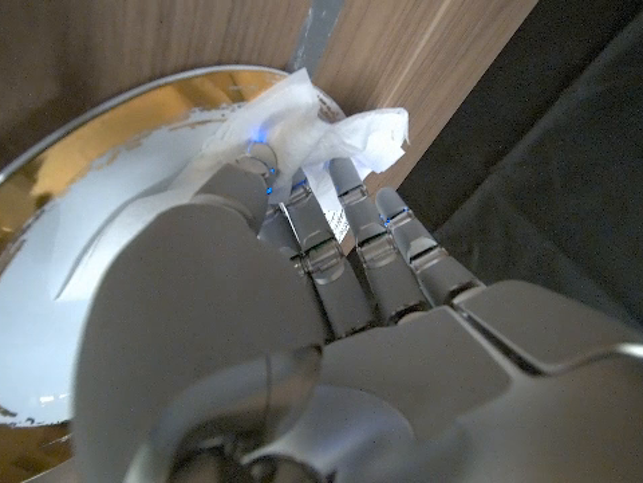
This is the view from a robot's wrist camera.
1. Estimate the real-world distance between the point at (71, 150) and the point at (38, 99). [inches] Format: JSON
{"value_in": 0.5}
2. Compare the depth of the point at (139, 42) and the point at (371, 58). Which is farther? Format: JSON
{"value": "point at (371, 58)"}
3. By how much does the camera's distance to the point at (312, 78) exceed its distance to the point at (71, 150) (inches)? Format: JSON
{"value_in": 1.6}
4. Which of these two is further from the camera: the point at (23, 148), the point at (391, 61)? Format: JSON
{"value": "point at (391, 61)"}
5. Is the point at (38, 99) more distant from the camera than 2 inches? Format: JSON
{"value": true}
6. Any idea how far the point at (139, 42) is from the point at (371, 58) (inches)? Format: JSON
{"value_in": 3.8}
